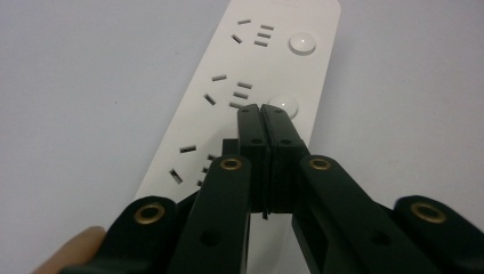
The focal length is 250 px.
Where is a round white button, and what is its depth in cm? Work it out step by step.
Location: (301, 41)
Edge pixels: (289, 43), (315, 43)
Size in pixels = 315 - 289 = 26 px
Actual size: about 1.5 cm
Distance from the camera = focal length * actual size / size in pixels = 250 * 1.5 / 26 = 14.4 cm
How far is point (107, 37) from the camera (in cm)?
18.9
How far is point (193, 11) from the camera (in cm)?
19.6
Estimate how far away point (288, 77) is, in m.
0.131
